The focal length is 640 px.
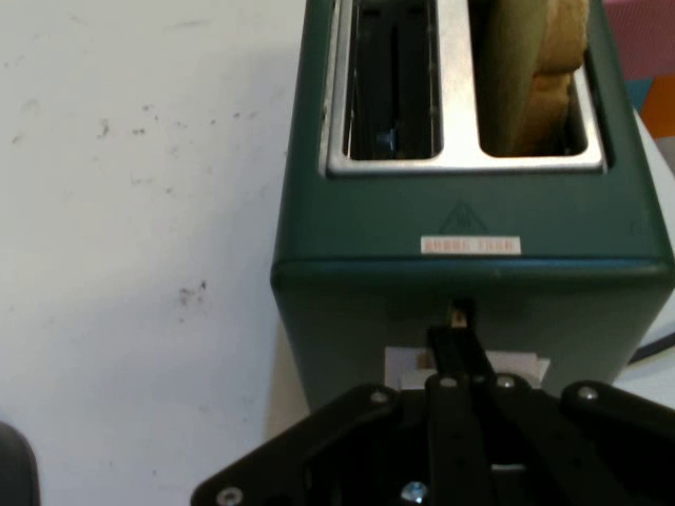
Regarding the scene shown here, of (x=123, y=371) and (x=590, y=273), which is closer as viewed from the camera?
(x=590, y=273)

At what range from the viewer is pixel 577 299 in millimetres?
200

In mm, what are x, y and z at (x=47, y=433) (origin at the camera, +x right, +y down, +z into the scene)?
(-157, 98, 349)

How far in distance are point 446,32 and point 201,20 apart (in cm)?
33.7

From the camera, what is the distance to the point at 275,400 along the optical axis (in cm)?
34.5

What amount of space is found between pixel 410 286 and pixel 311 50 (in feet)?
0.397

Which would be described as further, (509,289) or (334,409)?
(509,289)

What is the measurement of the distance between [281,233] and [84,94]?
0.355 metres

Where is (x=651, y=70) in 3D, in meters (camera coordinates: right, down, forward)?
(0.465, -0.272, 0.957)

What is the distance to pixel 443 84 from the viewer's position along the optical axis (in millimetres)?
242

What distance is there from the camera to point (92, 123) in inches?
18.94

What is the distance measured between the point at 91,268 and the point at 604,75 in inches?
12.41

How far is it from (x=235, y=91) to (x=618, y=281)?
358 millimetres

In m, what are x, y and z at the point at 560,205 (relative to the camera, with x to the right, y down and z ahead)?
(0.071, -0.015, 0.205)

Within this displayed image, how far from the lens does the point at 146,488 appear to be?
32.7 centimetres

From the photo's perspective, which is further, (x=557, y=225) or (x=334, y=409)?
(x=557, y=225)

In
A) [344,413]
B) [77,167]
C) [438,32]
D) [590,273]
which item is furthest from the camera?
[77,167]

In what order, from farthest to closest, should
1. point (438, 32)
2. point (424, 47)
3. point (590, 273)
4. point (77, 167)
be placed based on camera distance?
point (77, 167) → point (424, 47) → point (438, 32) → point (590, 273)

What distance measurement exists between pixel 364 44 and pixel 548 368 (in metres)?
0.190

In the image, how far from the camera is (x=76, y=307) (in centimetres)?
39.2

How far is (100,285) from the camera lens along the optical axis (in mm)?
399

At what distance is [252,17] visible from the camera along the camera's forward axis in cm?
53.2

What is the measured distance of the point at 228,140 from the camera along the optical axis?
0.457 m
